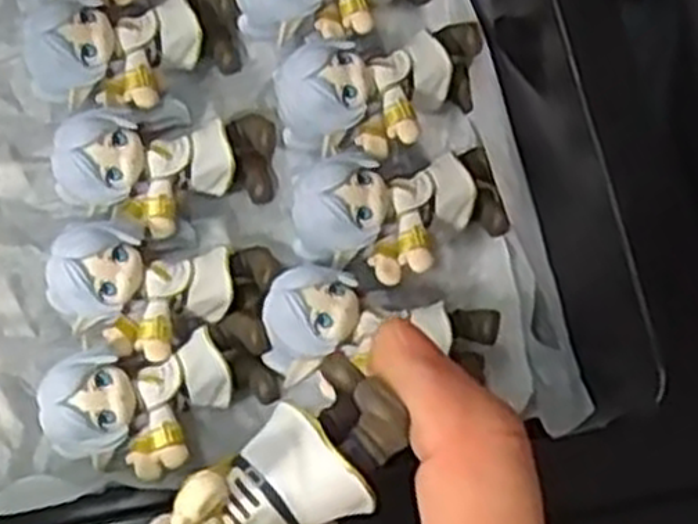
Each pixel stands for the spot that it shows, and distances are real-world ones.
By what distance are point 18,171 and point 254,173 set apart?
71 millimetres

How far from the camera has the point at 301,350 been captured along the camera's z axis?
0.270m

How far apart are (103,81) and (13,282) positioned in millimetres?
65

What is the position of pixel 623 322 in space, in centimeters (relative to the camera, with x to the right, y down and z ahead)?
(7.7, 1.7, 28.9)

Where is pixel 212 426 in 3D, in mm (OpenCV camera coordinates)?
(-39, 47, 285)

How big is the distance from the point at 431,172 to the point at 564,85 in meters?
0.051

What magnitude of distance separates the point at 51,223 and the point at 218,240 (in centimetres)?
5.0

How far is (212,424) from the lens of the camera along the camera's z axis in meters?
0.284

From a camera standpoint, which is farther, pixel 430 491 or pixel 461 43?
pixel 461 43

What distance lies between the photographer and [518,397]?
11.41 inches

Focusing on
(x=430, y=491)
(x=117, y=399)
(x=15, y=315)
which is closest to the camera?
(x=430, y=491)

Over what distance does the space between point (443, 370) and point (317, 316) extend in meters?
0.110

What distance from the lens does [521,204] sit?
28.8cm

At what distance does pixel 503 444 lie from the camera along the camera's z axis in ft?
0.513

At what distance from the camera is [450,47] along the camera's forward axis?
1.021ft

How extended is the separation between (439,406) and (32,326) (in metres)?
0.167

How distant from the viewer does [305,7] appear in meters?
0.296

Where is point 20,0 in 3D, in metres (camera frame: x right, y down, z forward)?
(-0.102, -0.081, 0.311)

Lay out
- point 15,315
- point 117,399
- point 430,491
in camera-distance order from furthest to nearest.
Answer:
point 15,315 > point 117,399 > point 430,491

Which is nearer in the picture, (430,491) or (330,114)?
(430,491)

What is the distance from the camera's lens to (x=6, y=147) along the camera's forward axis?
308 millimetres

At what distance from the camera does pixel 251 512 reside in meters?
0.161
